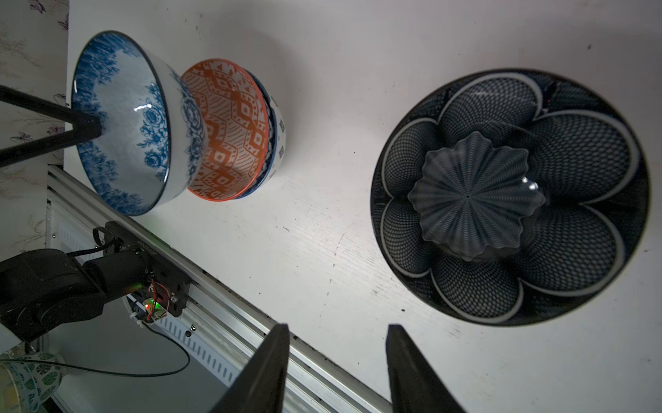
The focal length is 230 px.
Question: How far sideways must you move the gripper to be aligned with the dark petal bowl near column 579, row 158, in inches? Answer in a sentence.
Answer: To be in line with the dark petal bowl, the fingertips should slide 4.7 in right.

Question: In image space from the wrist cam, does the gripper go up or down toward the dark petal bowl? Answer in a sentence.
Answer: In my own camera frame, to point at the dark petal bowl I have to go up.

